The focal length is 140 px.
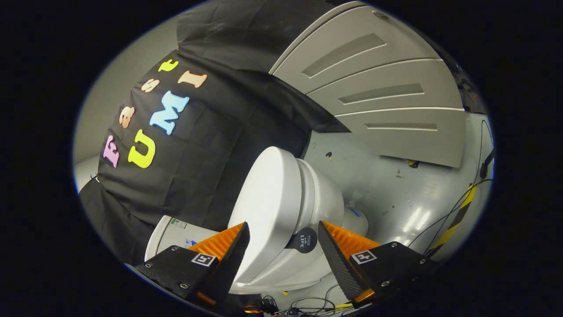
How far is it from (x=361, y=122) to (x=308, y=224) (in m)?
0.37

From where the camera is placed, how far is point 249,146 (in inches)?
46.97

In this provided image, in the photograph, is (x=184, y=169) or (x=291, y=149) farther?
(x=291, y=149)

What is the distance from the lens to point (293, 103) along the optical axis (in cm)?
106.2

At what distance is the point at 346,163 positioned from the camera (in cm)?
84.3

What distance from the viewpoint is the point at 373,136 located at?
0.42 metres

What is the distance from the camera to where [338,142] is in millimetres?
1026

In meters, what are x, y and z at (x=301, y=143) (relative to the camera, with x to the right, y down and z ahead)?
(0.154, -0.197, 1.395)

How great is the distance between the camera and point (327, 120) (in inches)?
41.00

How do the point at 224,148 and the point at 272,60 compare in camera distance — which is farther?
the point at 224,148

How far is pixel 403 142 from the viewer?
1.027ft

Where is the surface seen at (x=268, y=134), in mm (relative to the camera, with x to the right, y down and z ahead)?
(-157, -278, 1251)

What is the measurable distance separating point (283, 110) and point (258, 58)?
575mm

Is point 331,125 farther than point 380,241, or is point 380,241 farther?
point 331,125

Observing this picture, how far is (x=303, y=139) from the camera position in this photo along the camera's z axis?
55.16 inches

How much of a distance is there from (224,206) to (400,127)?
1337 mm

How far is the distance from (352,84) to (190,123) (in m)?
1.20

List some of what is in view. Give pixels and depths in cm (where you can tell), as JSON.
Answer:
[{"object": "shiny grey floor", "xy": [409, 194]}, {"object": "black cloth wall", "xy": [198, 149], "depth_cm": 100.9}, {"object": "seat", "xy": [306, 194]}, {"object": "white toilet", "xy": [327, 200]}, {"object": "white tank", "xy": [175, 235]}]
